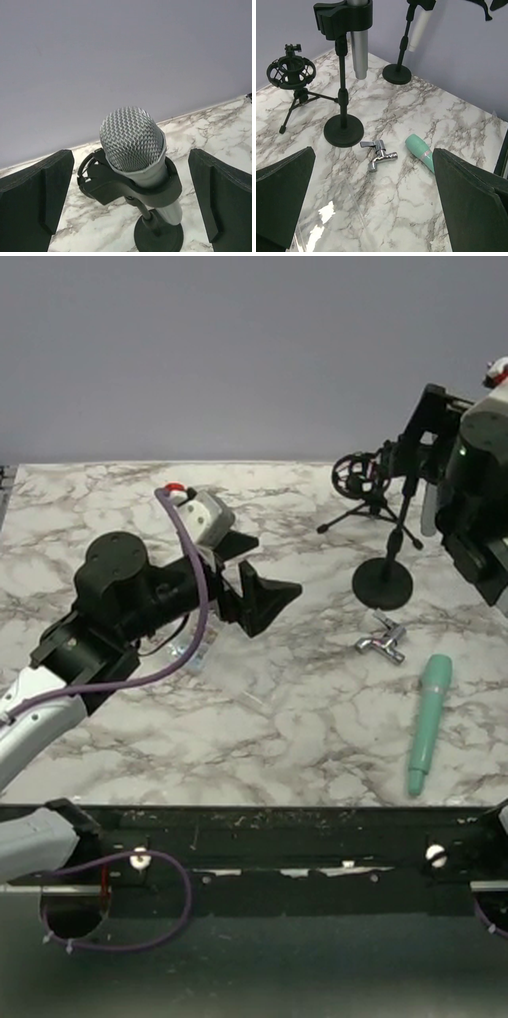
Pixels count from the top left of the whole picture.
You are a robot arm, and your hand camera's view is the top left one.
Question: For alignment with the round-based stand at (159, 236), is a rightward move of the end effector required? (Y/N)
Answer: Y

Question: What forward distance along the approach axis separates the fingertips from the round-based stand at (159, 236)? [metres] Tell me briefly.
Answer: 0.022 m from the fingertips.

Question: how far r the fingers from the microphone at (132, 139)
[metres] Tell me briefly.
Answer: About 0.016 m from the microphone at (132, 139).

